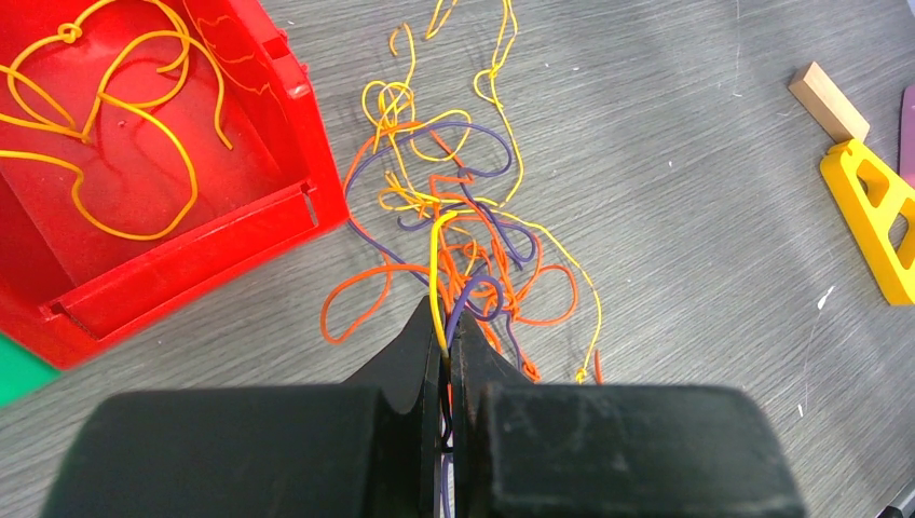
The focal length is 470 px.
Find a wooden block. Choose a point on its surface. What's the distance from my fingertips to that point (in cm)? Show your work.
Where the fingertips would meet: pixel (447, 317), depth ≈ 14.9 cm
Wooden block: pixel (811, 86), depth ≈ 36.3 cm
Ahead = object depth - fingertip depth = 36.3 - 14.9 = 21.4 cm
Right of the fingertips ≈ 28.2 cm
Down from the fingertips ≈ -15.5 cm
Total distance = √(ahead² + right² + down²) = √(21.4² + 28.2² + (-15.5)²) = 38.6 cm
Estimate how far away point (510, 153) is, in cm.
27.7
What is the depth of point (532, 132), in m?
0.284
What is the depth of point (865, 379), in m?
0.349
